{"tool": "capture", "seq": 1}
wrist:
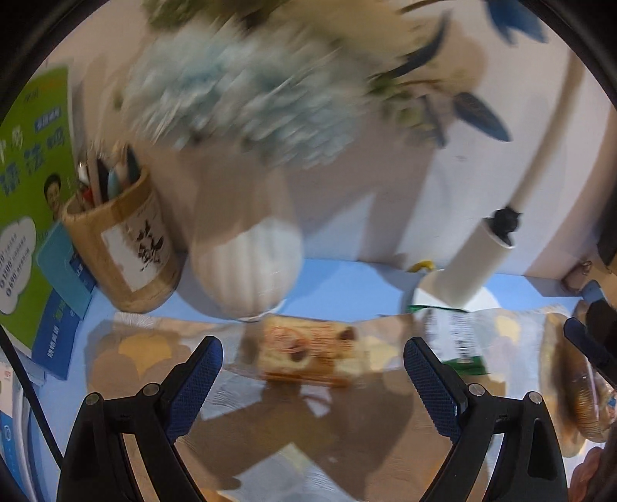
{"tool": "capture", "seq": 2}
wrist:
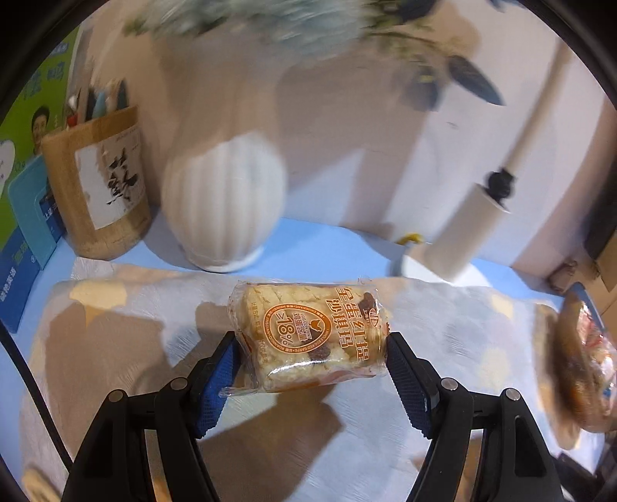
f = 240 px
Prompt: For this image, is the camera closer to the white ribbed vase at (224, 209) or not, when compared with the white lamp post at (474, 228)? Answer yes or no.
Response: Yes

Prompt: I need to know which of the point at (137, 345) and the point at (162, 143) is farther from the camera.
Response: point at (162, 143)

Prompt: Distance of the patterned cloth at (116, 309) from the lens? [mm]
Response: 119

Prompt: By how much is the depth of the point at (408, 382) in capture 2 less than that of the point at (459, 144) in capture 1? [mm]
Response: 85

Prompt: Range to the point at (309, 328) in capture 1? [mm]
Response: 170

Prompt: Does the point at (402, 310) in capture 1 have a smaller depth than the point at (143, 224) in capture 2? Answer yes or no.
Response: No

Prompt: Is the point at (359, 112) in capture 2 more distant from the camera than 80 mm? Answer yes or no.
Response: Yes

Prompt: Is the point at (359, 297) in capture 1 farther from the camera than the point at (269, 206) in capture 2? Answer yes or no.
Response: Yes

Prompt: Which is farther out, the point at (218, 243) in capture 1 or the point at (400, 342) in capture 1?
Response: point at (400, 342) in capture 1

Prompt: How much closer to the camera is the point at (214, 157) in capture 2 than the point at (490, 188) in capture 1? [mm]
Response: 91

